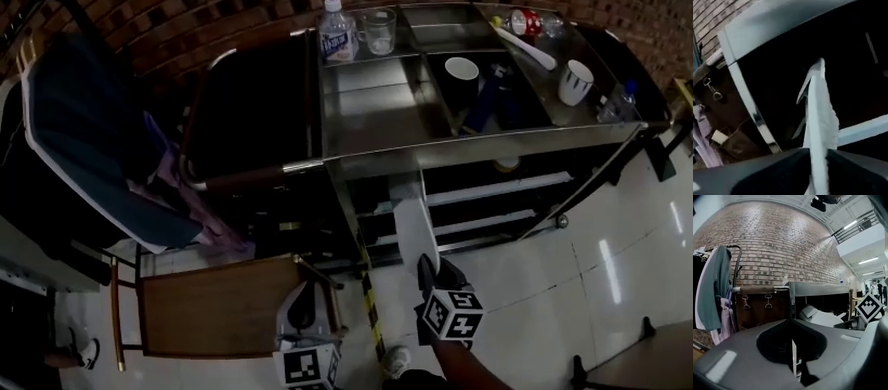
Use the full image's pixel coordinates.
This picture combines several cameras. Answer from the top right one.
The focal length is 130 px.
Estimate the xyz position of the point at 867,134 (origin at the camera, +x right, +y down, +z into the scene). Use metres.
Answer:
(0.151, 0.079, 0.226)

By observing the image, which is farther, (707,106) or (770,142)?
(707,106)

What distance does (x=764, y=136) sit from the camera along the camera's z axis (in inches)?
10.81

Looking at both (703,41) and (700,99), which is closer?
(700,99)

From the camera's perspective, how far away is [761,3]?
198mm

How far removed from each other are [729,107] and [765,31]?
22.6 centimetres

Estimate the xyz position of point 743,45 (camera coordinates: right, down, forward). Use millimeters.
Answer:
(-93, -97, 234)

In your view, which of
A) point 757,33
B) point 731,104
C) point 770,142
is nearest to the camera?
point 757,33

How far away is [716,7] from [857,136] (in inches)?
42.27

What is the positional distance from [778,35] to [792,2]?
6.0 centimetres

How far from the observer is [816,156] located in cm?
10.0

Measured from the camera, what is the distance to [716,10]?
0.732 m

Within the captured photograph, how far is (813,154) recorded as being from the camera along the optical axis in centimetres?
10.1

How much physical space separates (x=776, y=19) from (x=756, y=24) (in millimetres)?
41

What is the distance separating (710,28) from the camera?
783mm

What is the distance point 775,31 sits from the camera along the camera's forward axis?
0.678 feet

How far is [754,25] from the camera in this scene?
215 mm
